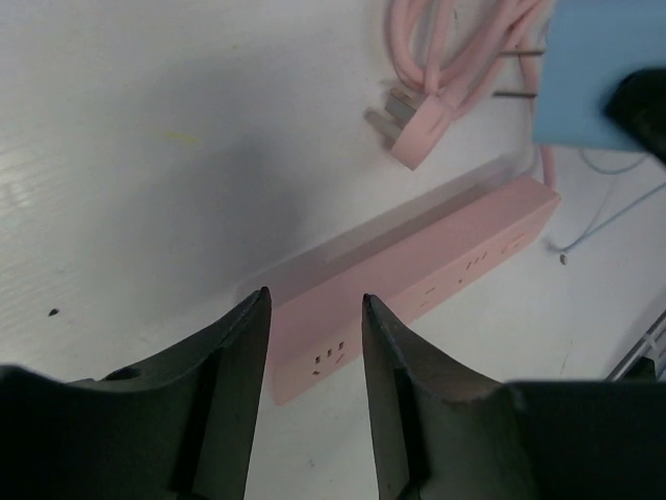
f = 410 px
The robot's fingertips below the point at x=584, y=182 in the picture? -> yes
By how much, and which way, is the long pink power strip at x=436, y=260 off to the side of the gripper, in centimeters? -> 5.9 to the right
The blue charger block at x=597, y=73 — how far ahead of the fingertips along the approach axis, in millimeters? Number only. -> 33
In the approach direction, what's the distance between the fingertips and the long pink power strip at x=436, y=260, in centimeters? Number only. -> 4.8
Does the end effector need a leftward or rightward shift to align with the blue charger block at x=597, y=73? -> right
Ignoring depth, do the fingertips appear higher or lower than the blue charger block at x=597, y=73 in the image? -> lower
